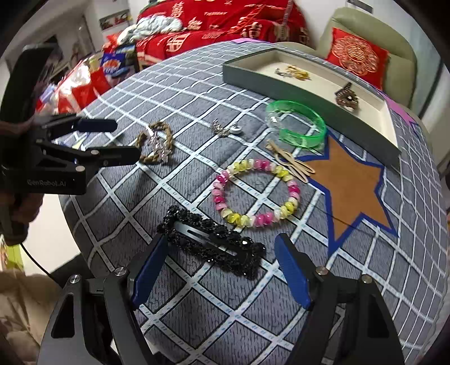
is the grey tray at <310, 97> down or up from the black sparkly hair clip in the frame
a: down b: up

b

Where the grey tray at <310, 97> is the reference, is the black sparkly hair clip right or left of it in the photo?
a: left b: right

a

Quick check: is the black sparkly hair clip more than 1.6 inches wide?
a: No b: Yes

a

